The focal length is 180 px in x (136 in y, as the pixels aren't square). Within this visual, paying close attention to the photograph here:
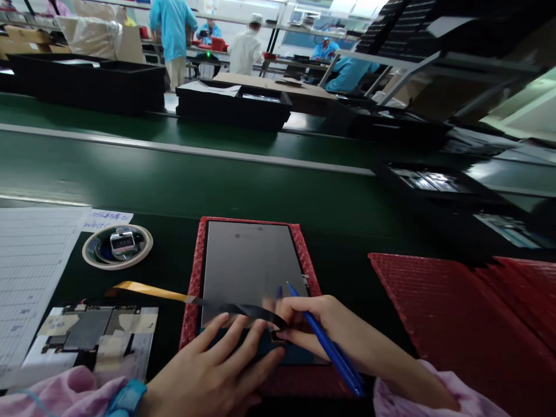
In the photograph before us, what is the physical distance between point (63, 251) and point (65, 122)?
862 mm

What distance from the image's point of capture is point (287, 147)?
1.519 m

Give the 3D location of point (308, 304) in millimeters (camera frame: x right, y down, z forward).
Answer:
(32, 147, 227)

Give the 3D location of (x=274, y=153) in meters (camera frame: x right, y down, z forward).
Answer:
(-0.037, -0.602, 1.561)

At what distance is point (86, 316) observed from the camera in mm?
154

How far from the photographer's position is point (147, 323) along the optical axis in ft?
0.591

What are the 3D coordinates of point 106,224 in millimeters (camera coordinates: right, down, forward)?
(-300, 38, 245)

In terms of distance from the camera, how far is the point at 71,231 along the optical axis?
212 mm

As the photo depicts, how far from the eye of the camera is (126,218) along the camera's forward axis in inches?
10.48

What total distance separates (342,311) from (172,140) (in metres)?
0.986

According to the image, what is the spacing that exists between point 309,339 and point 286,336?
0.028 m

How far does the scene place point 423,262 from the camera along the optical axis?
452 mm

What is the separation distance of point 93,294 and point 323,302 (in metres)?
0.290

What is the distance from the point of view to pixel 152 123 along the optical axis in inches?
29.31

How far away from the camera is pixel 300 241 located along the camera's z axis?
36.9 cm

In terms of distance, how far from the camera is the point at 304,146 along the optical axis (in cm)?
148.8

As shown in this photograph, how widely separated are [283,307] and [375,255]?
0.252 m
